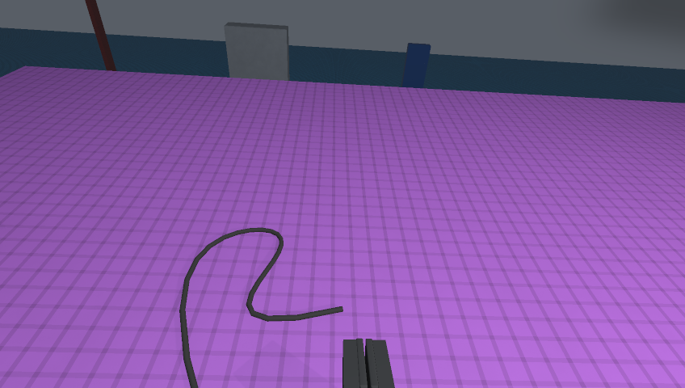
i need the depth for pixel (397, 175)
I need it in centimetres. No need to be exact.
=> Maybe 53 centimetres.
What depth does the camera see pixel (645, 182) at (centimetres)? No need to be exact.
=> The camera is 55 centimetres from pixel (645, 182).
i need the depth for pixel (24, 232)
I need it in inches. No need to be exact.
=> The camera is 15 inches from pixel (24, 232).
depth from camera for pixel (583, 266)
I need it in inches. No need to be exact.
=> Roughly 16 inches.
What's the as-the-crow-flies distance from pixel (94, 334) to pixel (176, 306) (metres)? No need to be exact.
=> I'd say 0.06 metres.
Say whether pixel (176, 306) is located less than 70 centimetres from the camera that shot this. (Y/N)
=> Y
